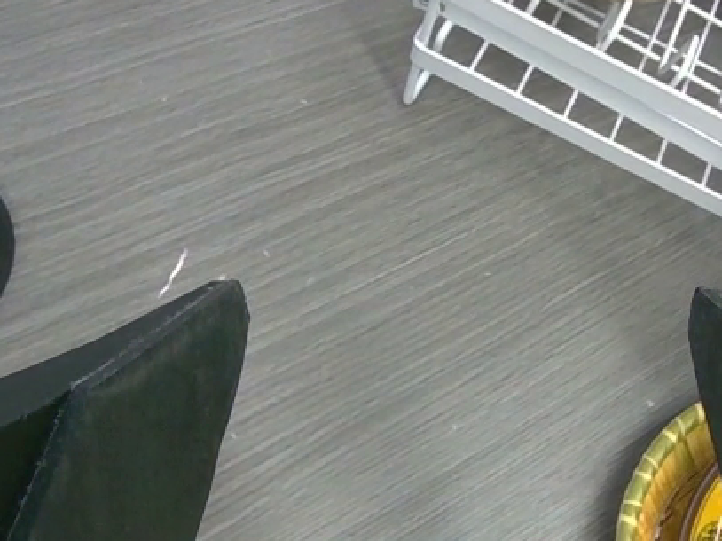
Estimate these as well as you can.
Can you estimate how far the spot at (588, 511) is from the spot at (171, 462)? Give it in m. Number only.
0.270
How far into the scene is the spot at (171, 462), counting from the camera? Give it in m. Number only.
0.122
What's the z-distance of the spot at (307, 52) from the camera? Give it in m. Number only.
0.422
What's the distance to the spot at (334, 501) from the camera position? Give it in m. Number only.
0.338
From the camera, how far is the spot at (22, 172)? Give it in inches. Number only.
15.1
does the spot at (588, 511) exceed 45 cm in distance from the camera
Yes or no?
no
